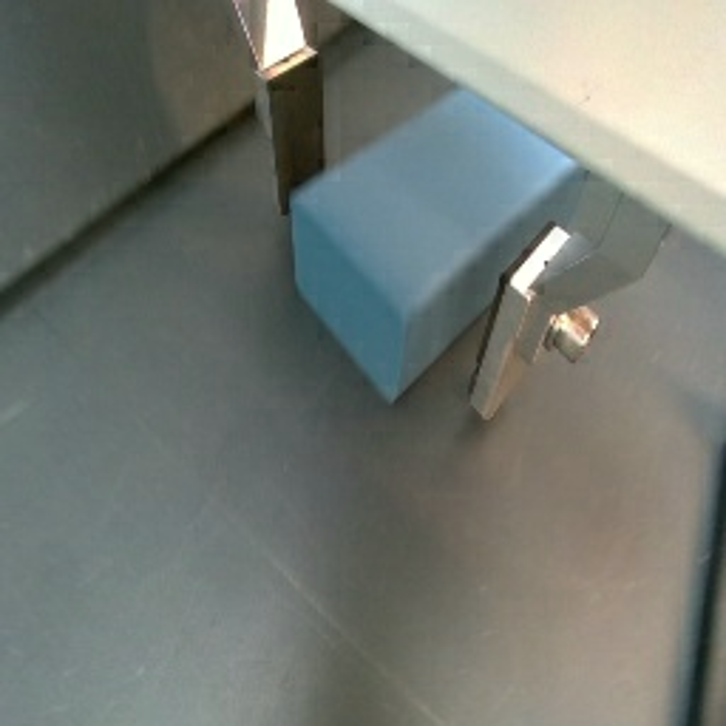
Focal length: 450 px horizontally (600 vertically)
What's the distance to the point at <233, 404> from the camera position?
~13.6 cm

So how far away from us is the point at <350, 205> in this picture?
~13.2 cm

In terms of distance from the camera, does the point at <432, 41> exceed the point at <633, 438>? Write 1 for yes and 0 for no.
0

18 cm: is the point at <21, 630> farther than that from the camera? Write 1 for yes and 0 for no.
0

How far into the scene is the point at <216, 253>, counting from the camera?
~16.5 cm

How far is the point at <21, 630> located from the point at <216, 253>?
~10.3 cm

Could you tell me how far apart the point at <477, 455> and the point at <432, 41> really are?
~8.7 cm

What is the Euclidean distance between the point at <350, 205> and the point at <233, 404>?
~5.7 cm

